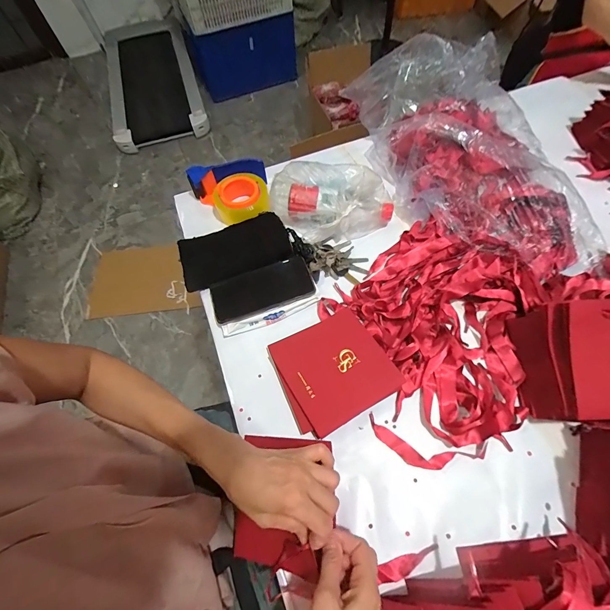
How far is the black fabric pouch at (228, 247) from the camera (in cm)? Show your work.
Opposite edges: (182, 268), (288, 233)
Actual size ≈ 20.2 cm
Size in pixels = √((288 - 182)² + (268 - 233)²) = 112 px
Focal length ≈ 320 px
Depth = focal length · actual size / size in pixels = 320 · 20.2 / 112 = 57.7 cm
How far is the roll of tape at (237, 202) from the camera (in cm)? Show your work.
Opposite edges: (212, 199), (269, 199)
Actual size ≈ 10.9 cm
Size in pixels = 269 - 212 = 57 px
Depth = focal length · actual size / size in pixels = 320 · 10.9 / 57 = 61.2 cm
